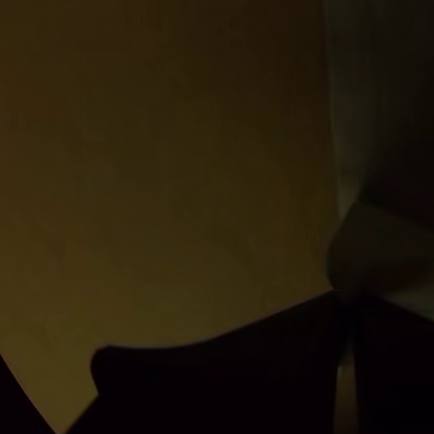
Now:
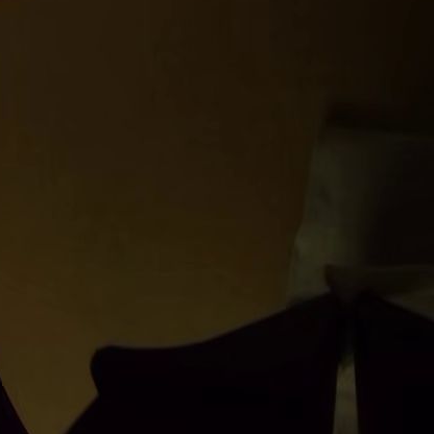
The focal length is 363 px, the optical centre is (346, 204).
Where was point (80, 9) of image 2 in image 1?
out of view
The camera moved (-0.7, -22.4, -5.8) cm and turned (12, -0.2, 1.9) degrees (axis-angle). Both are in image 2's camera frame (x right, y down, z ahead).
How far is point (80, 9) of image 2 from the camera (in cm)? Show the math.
Match in image 1: out of view, so can't triangulate
Estimated depth: about 15.6 cm
